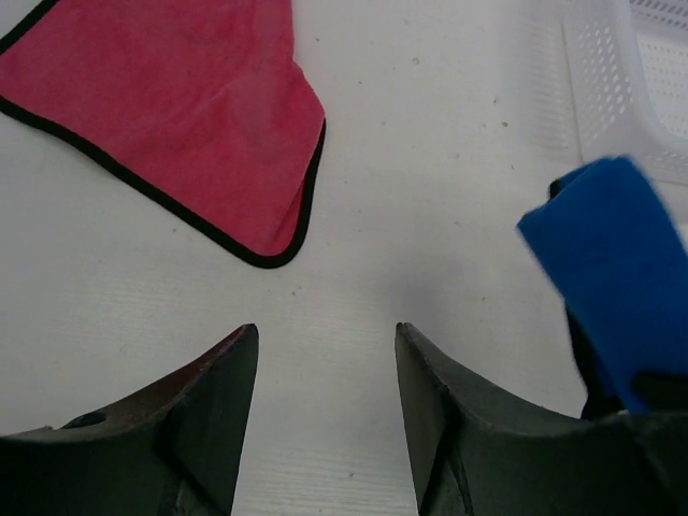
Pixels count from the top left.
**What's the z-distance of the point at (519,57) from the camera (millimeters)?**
443mm from the camera.

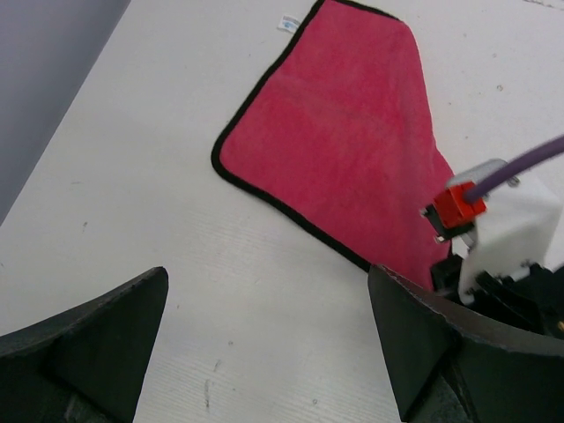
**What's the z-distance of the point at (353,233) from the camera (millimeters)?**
351mm from the camera.

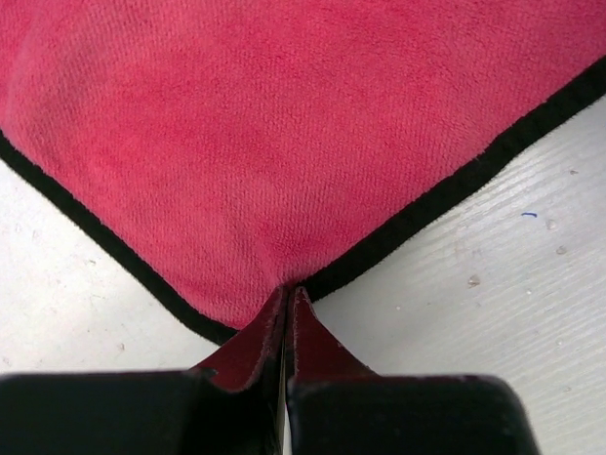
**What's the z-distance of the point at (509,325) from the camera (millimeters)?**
142mm from the camera.

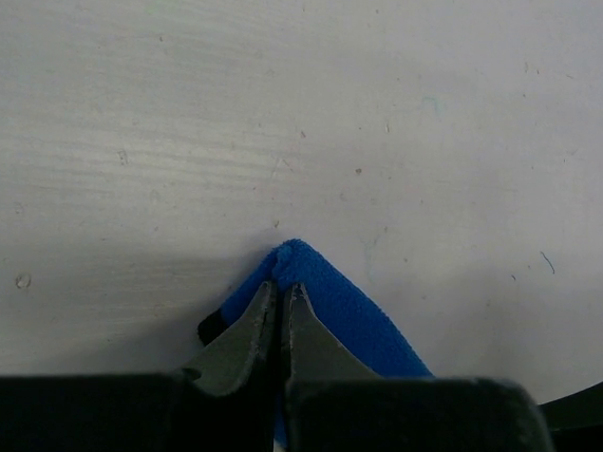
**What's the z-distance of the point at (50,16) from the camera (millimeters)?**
125mm from the camera.

